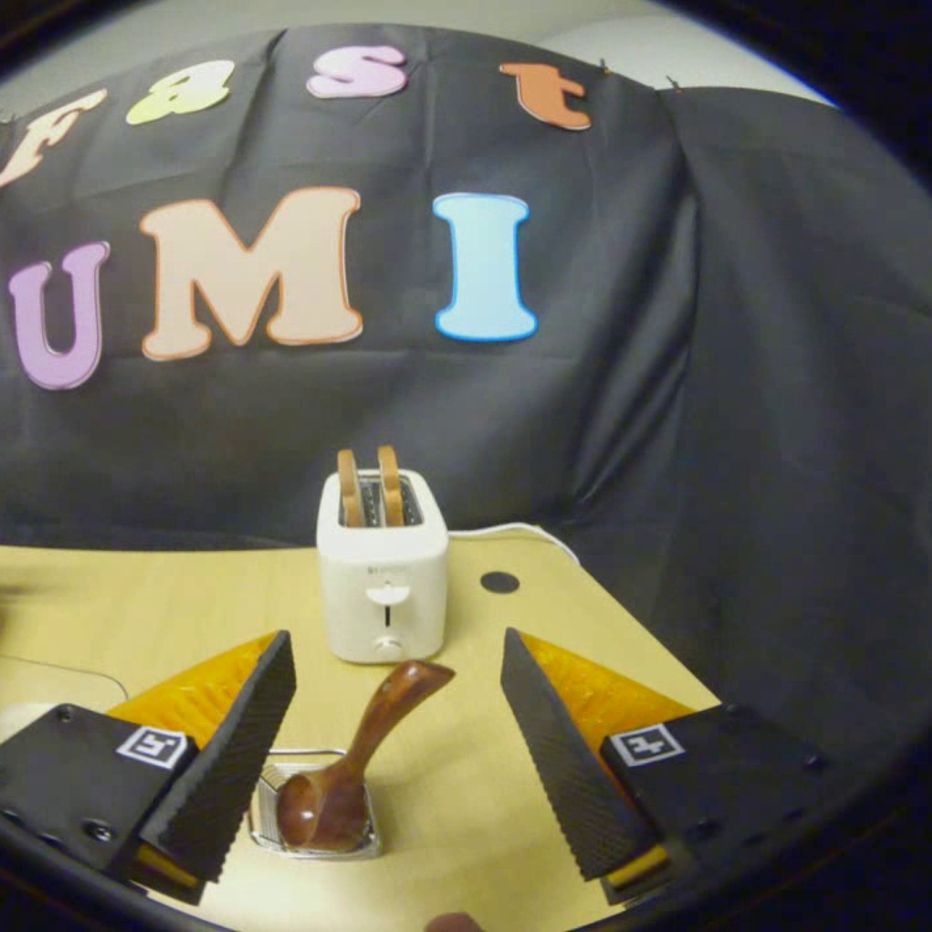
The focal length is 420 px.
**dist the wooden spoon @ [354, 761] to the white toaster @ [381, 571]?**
8 inches

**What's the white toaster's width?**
4 inches

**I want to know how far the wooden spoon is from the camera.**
7 inches

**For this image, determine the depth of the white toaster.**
14 inches

